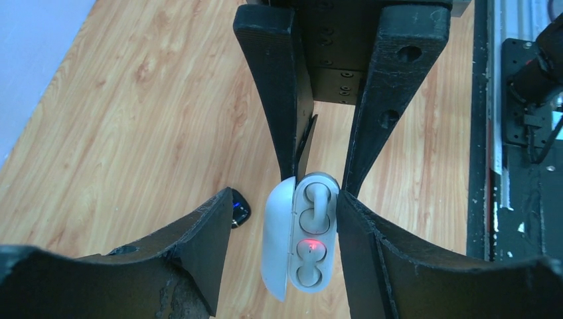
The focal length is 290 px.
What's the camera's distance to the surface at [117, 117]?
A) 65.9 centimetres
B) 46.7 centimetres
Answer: B
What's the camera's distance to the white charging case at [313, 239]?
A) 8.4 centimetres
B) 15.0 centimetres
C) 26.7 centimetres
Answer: B
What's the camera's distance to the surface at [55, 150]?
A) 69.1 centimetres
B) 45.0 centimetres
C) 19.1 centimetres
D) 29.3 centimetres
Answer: B
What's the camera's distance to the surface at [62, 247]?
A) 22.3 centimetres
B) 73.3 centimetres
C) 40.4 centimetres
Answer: C
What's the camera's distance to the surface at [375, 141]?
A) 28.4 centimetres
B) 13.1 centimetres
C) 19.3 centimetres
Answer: B
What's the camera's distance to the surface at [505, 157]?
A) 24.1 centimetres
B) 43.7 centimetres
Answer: B
